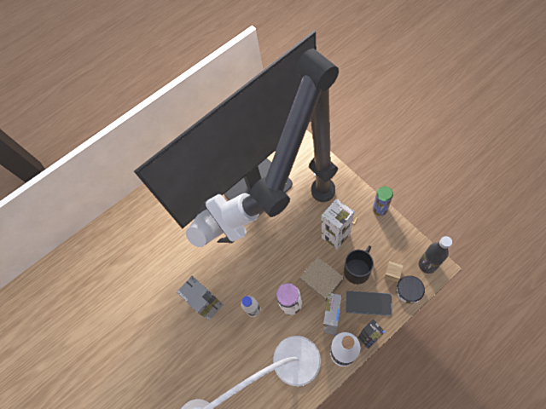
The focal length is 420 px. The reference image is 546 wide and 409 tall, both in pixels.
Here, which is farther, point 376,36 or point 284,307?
point 376,36

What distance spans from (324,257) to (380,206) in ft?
0.836

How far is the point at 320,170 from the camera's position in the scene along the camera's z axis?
1.338 metres

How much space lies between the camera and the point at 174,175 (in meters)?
1.136

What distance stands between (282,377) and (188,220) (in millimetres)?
566

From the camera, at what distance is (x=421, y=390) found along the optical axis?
69.88 inches

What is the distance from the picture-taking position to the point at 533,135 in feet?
7.253

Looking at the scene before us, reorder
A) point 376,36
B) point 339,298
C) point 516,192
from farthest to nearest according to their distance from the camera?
point 376,36 > point 516,192 > point 339,298

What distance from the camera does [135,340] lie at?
1.381m

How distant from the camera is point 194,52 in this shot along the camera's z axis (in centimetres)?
272.1

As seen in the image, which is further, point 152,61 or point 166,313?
point 152,61

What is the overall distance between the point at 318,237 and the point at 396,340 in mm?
748

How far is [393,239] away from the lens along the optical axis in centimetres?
142.7

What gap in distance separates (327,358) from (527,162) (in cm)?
158.4

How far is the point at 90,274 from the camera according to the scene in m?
1.494

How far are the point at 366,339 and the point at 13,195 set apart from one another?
1.136 m

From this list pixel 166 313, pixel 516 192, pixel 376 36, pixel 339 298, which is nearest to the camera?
pixel 339 298

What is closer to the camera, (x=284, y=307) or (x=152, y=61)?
(x=284, y=307)

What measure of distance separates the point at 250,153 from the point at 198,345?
0.639 meters

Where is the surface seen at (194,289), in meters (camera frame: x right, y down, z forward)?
(-0.238, 0.259, 1.279)

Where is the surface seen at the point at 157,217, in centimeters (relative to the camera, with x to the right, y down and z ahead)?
(-42.9, 4.9, 155.9)

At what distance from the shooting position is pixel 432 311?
1902 mm

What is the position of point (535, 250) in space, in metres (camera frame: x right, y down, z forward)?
(1.227, 0.217, 1.964)
